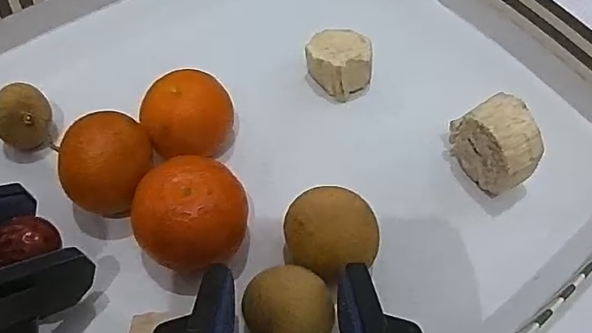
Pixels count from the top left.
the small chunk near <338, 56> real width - 2.4 centimeters
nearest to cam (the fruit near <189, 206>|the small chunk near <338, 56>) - the fruit
